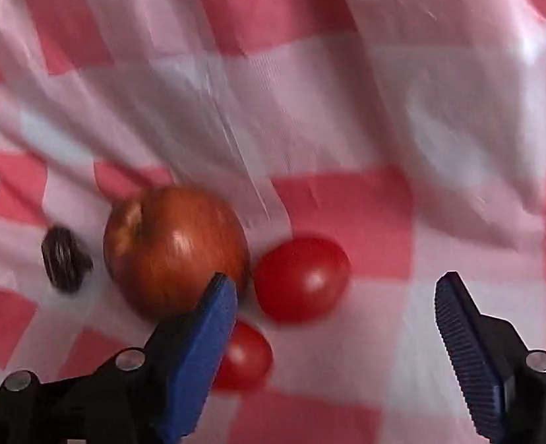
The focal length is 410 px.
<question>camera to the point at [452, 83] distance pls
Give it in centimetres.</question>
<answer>9.9cm</answer>
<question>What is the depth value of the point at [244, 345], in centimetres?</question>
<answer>14.7cm</answer>
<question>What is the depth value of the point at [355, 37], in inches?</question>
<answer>4.1in</answer>
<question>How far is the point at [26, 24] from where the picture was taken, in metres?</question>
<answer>0.157m</answer>
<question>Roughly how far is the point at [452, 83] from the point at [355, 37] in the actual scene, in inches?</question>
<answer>1.2in</answer>
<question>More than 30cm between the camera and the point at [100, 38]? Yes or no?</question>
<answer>No</answer>
